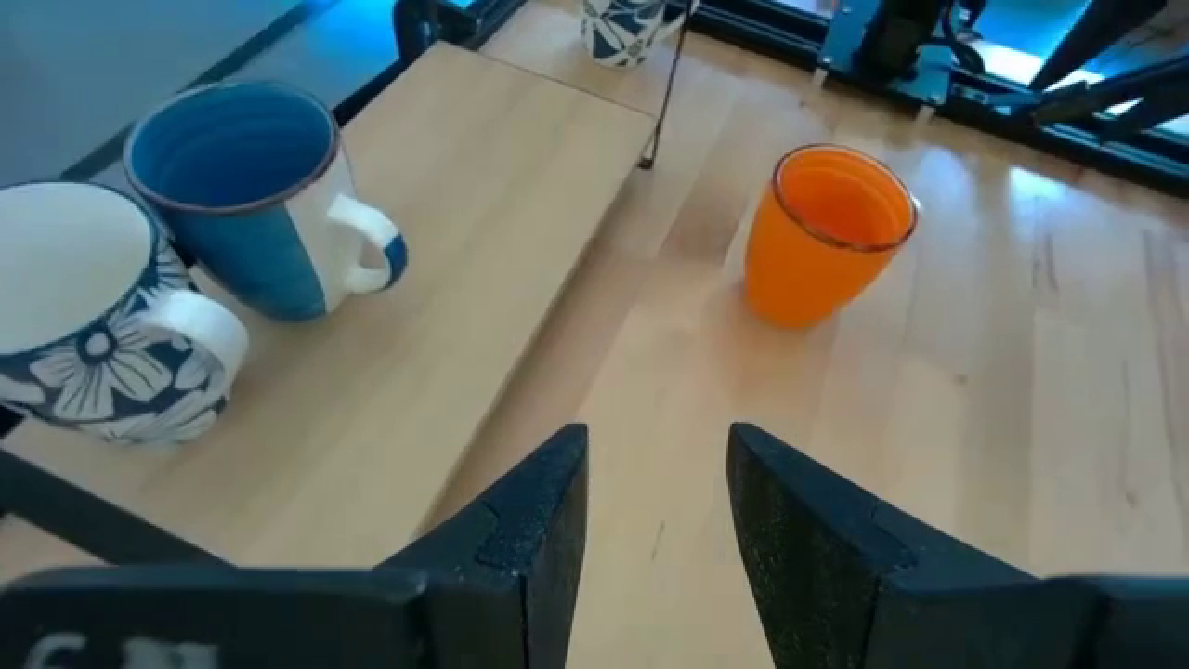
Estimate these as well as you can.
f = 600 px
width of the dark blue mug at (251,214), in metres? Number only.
0.081
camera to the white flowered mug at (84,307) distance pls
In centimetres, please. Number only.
22.2
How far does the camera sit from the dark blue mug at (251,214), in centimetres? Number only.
24.9
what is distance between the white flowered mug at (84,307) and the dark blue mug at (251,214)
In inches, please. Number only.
2.7
